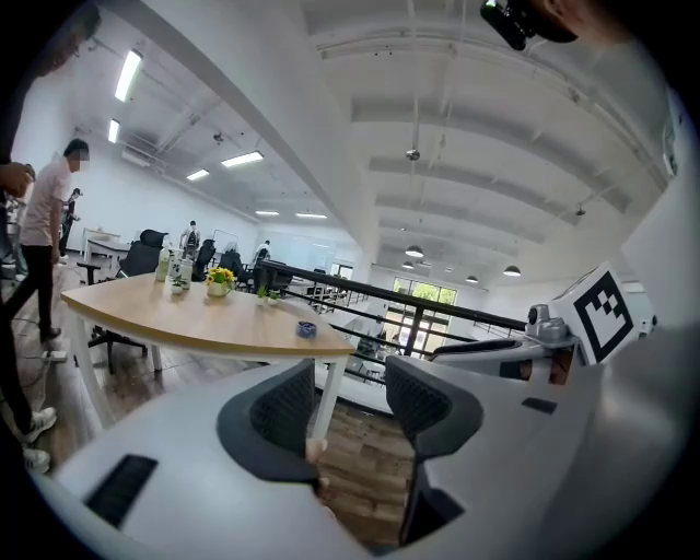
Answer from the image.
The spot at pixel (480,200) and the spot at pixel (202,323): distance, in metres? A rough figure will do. 5.3
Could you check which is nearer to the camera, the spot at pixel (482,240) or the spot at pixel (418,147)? spot at pixel (418,147)
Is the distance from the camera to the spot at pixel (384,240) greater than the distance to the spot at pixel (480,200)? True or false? true
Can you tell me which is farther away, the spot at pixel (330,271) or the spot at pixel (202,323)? spot at pixel (330,271)
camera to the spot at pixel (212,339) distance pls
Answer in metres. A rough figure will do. 0.4
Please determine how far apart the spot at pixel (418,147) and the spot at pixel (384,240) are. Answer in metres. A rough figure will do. 4.1
